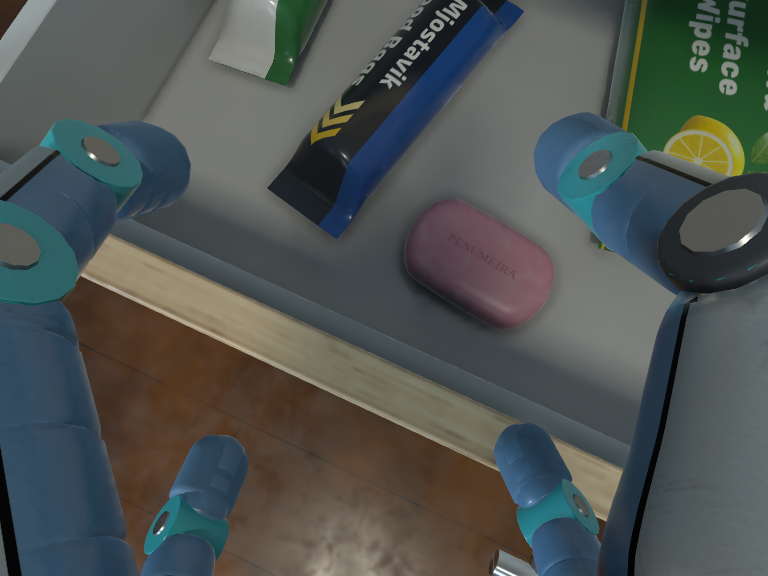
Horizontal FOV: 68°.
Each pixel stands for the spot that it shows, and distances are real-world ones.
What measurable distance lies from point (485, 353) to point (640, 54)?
0.195 m

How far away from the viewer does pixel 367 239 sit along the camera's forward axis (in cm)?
34.7

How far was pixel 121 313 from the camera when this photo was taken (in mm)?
821

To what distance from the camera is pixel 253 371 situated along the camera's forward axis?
0.806 meters

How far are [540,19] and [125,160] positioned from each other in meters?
0.368

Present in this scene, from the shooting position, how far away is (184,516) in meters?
0.126

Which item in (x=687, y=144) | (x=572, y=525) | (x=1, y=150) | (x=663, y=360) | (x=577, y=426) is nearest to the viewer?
(x=663, y=360)

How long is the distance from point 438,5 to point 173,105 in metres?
0.178

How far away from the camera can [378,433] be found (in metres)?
0.789

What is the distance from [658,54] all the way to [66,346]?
353 millimetres

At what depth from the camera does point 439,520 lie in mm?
765

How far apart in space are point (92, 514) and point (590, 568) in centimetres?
10.3

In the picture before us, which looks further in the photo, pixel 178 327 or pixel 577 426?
pixel 178 327

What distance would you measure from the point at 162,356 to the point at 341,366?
687mm

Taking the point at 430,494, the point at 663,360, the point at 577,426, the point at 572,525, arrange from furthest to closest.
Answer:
the point at 430,494 > the point at 577,426 > the point at 572,525 > the point at 663,360

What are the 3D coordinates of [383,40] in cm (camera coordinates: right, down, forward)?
(0.0, -16.5, 37.7)

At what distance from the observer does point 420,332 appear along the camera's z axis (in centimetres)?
33.5

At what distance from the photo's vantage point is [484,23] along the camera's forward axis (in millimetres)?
329

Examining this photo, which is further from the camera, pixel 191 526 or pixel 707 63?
pixel 707 63

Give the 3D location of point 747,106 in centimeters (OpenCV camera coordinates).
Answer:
(20.1, -10.0, 31.2)

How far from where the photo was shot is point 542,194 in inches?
13.97

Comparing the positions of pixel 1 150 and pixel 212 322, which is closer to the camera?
pixel 212 322

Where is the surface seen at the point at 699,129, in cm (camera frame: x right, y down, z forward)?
(17.2, -8.7, 30.8)
